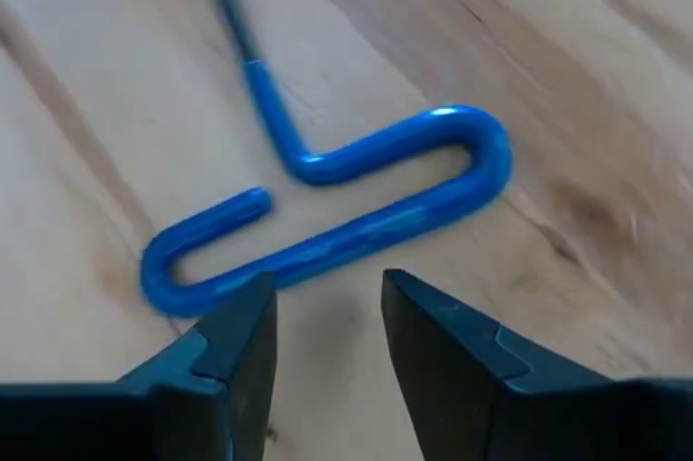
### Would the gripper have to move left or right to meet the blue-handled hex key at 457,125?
Right.

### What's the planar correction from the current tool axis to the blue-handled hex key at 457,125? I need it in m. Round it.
Right: 0.03 m, up: 0.04 m.

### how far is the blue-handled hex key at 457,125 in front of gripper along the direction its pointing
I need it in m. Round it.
Approximately 0.02 m.

